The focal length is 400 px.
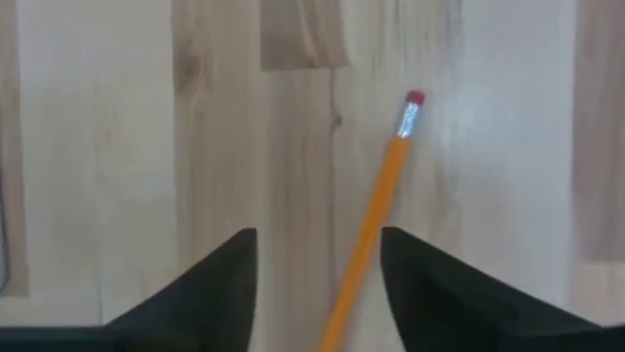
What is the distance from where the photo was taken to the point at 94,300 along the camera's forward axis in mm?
201

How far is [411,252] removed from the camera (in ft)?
0.297

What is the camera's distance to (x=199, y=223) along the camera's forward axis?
0.632 ft

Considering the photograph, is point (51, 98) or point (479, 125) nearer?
point (479, 125)

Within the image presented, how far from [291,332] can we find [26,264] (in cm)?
14.7

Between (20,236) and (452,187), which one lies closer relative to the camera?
(452,187)

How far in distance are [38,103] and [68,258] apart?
8.3 cm

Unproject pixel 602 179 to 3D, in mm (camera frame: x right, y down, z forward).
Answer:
(119, 1, 174)

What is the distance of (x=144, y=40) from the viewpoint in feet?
0.625

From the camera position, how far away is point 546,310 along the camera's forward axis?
6.5cm

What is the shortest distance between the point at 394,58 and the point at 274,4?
6.0 centimetres

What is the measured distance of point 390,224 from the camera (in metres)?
0.183

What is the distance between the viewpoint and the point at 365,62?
0.181 meters

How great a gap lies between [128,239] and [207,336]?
0.519 feet

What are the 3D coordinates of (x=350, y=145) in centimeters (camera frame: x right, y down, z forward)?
(1.7, -1.4, 18.3)

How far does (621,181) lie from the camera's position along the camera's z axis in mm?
173

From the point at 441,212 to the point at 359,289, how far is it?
0.050 metres

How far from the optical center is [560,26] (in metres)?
0.172

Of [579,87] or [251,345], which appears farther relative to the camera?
[251,345]

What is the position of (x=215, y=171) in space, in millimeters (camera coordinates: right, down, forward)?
(-47, -2, 190)

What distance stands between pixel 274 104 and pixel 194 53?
4.6 cm
